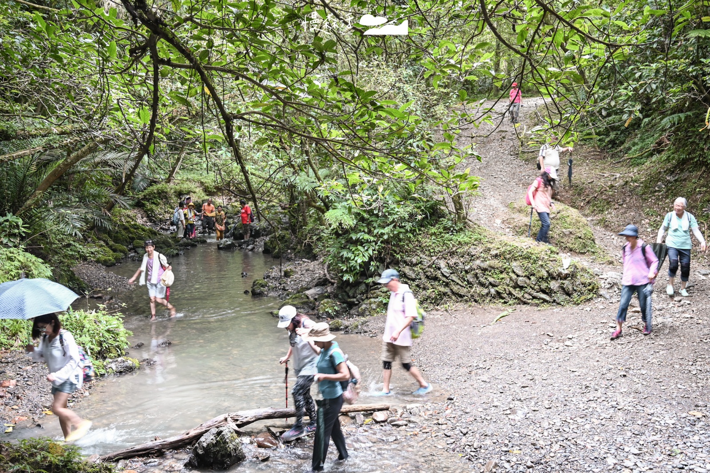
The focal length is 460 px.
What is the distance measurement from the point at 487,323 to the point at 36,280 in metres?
7.74

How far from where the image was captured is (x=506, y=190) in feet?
51.4

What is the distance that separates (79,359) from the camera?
17.3ft

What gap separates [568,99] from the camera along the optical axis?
3223 millimetres

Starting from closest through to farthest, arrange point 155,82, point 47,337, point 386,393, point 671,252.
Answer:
point 155,82, point 47,337, point 386,393, point 671,252

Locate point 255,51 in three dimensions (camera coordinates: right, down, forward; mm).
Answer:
(-783, -1457, 3600)

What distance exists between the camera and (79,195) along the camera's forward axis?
1334 centimetres

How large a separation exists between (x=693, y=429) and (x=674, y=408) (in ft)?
1.58

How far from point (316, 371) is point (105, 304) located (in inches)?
374

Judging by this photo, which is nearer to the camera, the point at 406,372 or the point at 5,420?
the point at 5,420

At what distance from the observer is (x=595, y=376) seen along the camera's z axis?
6.40 meters

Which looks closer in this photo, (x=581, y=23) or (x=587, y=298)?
(x=581, y=23)

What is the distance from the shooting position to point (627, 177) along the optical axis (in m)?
13.9

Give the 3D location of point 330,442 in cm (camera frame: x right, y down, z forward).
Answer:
(-32, 266, 590)

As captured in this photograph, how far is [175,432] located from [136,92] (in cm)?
494

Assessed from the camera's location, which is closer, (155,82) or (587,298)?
(155,82)

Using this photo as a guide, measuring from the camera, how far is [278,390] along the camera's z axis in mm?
7438

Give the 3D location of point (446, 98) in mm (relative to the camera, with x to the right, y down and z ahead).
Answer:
(3248, -4916, 16250)

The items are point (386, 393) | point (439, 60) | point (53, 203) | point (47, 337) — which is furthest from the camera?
point (53, 203)

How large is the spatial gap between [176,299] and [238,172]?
6165 mm

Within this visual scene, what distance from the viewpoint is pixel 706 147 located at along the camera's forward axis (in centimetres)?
1133

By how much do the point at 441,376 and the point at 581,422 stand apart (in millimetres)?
2552

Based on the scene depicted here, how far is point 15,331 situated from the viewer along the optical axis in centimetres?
822
